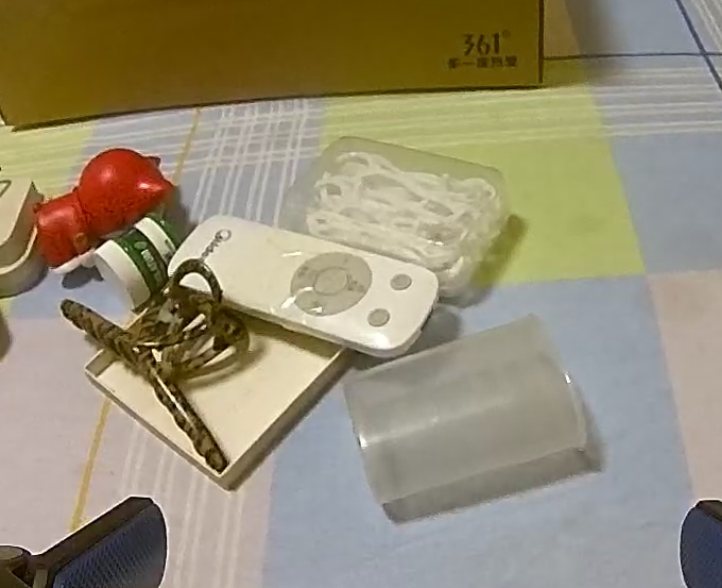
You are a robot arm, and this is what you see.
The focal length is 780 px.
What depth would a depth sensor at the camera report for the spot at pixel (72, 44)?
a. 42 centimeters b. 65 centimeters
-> a
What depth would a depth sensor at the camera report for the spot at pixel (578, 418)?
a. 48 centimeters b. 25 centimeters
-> b
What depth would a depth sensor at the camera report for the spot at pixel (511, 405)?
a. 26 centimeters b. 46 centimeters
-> a
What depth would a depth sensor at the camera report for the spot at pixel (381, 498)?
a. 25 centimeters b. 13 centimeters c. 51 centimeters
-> a
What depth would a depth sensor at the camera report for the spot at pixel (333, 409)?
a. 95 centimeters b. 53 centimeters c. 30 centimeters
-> c
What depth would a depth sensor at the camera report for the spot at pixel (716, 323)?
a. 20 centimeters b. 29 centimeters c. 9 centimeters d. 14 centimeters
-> b
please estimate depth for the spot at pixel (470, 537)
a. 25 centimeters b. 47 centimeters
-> a
